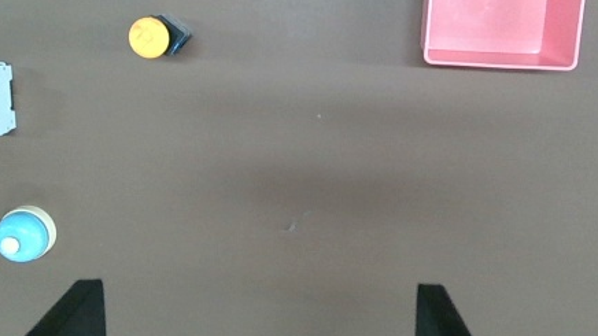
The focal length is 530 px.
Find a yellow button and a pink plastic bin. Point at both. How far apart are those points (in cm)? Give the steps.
Yellow button: pixel (150, 36), depth ~ 50.6 cm
Pink plastic bin: pixel (504, 6), depth ~ 56.0 cm
Difference in the image plane ~ 36.1 cm
Depth difference = 56.0 - 50.6 = 5.4 cm
Straight-line distance = sqrt(difference in the image plane**2 + depth difference**2) = sqrt(36.1**2 + 5.4**2) = 36.5 cm
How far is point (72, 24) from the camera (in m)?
0.589
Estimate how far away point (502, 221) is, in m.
0.600
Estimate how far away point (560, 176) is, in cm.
58.8
